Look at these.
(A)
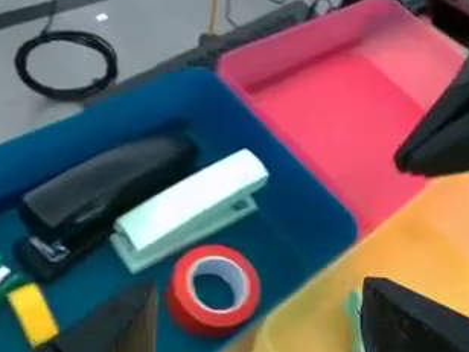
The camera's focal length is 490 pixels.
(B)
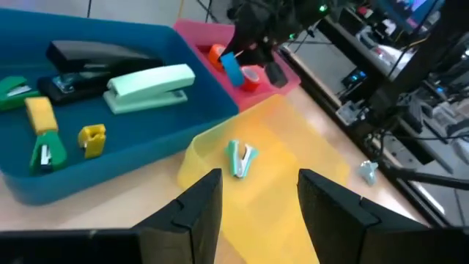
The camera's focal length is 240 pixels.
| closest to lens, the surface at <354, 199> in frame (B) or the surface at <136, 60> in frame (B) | the surface at <354, 199> in frame (B) |
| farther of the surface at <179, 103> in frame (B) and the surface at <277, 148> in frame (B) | the surface at <277, 148> in frame (B) |
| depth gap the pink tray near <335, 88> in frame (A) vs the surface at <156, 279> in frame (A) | 7 in |
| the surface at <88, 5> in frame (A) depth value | 69 in |
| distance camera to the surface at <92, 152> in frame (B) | 10 in |
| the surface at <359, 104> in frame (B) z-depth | 30 in |
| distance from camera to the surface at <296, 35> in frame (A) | 19 in |
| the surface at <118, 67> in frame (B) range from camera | 12 in |
